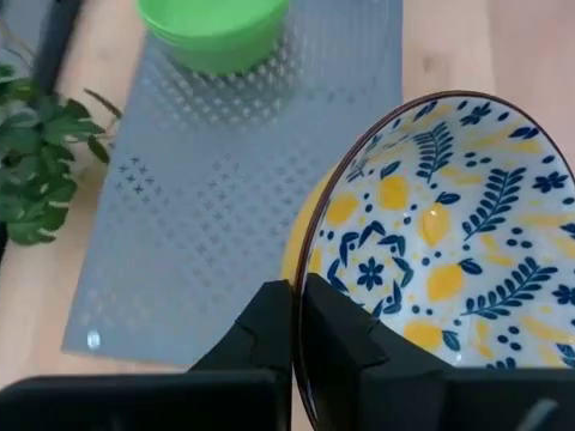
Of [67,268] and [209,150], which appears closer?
[209,150]

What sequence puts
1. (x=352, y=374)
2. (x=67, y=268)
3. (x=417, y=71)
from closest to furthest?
(x=352, y=374) < (x=67, y=268) < (x=417, y=71)

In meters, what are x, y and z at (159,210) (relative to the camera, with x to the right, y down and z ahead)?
(-0.095, -0.004, 0.280)

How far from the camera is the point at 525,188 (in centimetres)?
17.1

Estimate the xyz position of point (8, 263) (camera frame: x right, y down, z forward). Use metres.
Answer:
(-0.313, 0.055, 0.406)

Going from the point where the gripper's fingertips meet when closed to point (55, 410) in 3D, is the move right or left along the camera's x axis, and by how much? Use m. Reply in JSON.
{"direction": "left", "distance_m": 0.022}

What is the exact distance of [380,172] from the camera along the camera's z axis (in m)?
0.16

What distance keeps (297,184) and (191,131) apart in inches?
3.80

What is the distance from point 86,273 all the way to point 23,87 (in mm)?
213

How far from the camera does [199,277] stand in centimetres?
26.3

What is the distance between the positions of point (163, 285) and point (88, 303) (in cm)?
5.5

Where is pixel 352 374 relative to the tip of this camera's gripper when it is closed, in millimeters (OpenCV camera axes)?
(10, 5, -49)

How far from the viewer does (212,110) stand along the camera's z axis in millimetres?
309

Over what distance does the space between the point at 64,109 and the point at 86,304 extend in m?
0.22

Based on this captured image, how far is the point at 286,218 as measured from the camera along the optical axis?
0.907ft

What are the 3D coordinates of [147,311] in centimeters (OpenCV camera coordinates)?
(-9.5, 6.6, 25.6)

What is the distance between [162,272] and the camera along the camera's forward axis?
0.27 m

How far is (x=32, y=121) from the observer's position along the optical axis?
34.8cm

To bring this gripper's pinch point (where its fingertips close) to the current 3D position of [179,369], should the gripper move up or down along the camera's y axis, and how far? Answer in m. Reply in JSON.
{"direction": "down", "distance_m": 0.079}

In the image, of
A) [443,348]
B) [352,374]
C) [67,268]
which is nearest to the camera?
[352,374]

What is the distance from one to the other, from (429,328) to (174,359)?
0.520 ft

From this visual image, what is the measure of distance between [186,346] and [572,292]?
0.675 ft

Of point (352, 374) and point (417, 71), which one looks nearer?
point (352, 374)

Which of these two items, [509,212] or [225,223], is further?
[225,223]

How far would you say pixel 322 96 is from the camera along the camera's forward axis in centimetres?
31.0

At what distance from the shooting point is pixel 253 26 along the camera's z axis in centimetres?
26.8

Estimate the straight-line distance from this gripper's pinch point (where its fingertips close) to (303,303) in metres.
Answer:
0.02
